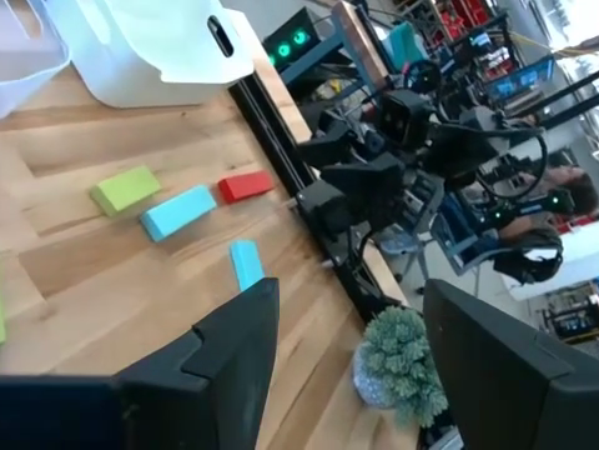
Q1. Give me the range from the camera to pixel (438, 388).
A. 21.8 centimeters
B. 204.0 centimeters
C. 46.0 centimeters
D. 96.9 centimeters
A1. C

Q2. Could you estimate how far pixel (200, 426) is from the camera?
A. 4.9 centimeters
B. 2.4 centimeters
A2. A

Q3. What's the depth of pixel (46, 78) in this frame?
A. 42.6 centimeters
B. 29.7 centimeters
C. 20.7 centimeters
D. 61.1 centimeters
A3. B

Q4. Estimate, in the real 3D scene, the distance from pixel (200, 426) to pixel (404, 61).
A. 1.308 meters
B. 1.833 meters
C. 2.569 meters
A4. B

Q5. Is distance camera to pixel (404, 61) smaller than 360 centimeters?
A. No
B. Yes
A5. B

